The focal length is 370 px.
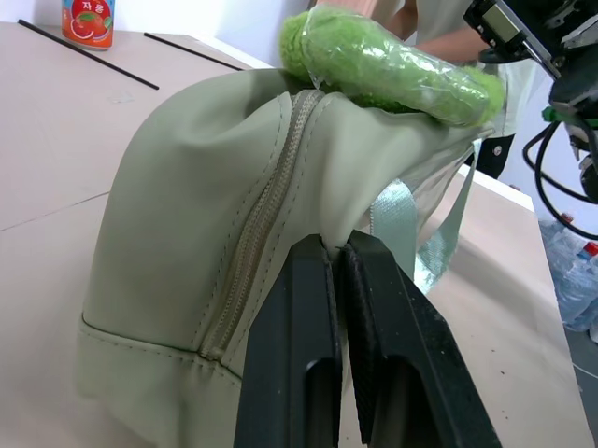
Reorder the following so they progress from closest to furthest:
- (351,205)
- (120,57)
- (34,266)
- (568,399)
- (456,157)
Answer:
(351,205), (456,157), (34,266), (568,399), (120,57)

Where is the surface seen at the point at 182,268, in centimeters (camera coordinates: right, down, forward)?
(-3.7, 1.4, 11.4)

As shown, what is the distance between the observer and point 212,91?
0.384 ft

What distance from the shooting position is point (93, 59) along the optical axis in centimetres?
48.5

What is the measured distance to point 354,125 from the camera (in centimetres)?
10.7

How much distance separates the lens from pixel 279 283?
0.072 metres

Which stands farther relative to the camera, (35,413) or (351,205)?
(35,413)

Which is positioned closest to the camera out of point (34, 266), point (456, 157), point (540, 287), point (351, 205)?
point (351, 205)

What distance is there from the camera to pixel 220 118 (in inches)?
4.54

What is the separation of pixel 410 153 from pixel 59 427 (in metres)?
0.164

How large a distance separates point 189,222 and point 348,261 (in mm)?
53

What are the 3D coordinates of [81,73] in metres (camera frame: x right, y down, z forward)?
(-0.265, -0.182, 0.440)

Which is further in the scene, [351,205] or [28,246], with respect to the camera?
[28,246]

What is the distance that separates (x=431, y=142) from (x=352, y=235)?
0.167 feet

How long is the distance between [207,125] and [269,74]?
0.030 meters

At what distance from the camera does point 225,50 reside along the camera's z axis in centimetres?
80.0

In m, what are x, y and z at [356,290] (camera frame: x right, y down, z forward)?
(0.011, 0.013, 0.072)

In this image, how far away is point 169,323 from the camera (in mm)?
117

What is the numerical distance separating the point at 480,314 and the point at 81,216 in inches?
12.86

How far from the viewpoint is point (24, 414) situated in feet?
0.464

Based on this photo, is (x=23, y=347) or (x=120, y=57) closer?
(x=23, y=347)

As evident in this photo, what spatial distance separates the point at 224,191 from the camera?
4.29 inches

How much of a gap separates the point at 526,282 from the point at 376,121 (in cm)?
38.4
